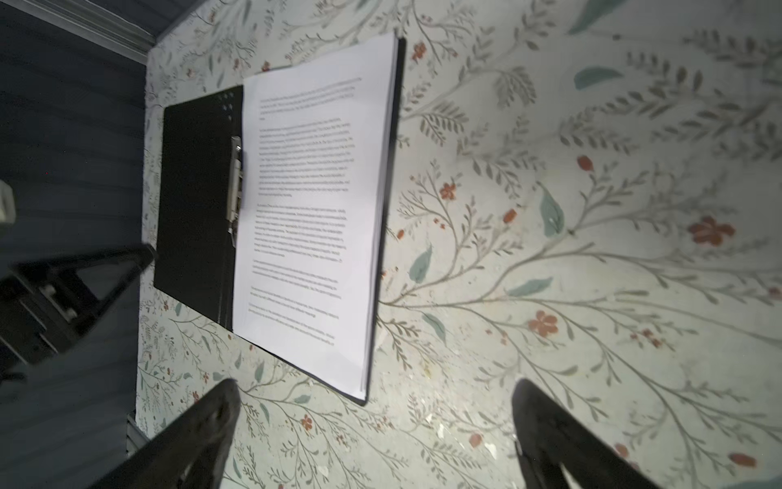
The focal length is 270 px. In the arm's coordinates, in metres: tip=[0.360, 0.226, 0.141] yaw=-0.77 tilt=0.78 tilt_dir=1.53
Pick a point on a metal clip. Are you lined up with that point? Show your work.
Metal clip: pixel (234, 177)
Where the gripper would land, going straight down: (469, 324)
Error right in the image: about -0.269 m
Error up in the image: about 0.140 m
Image right, in the arm's axes = (cos(yaw), sin(yaw)) = (cos(-0.77), sin(-0.77)) = (0.718, -0.696)
Image up, in the arm's axes = (-sin(yaw), cos(yaw)) = (0.696, 0.718)
Move = error right * image right + error up * image up = -0.269 * (0.718, -0.696) + 0.140 * (0.696, 0.718) = (-0.096, 0.288) m
Goal = tip + move = (0.360, 0.226) + (-0.096, 0.288) = (0.264, 0.514) m
Length of the move = sqrt((-0.096)^2 + 0.288^2) = 0.304 m
Lined up (within 0.02 m)? 0.304 >= 0.02, so no
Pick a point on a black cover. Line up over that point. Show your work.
Black cover: pixel (196, 252)
Where the gripper would land, going straight down: (469, 324)
Error right in the image: about -0.405 m
Error up in the image: about 0.059 m
Image right, in the arm's axes = (cos(yaw), sin(yaw)) = (cos(-0.77), sin(-0.77)) = (0.718, -0.696)
Image up, in the arm's axes = (-sin(yaw), cos(yaw)) = (0.696, 0.718)
Move = error right * image right + error up * image up = -0.405 * (0.718, -0.696) + 0.059 * (0.696, 0.718) = (-0.250, 0.324) m
Goal = tip + move = (0.360, 0.226) + (-0.250, 0.324) = (0.110, 0.550) m
Length of the move = sqrt((-0.250)^2 + 0.324^2) = 0.409 m
Lined up before moving (within 0.02 m)? 0.409 >= 0.02, so no
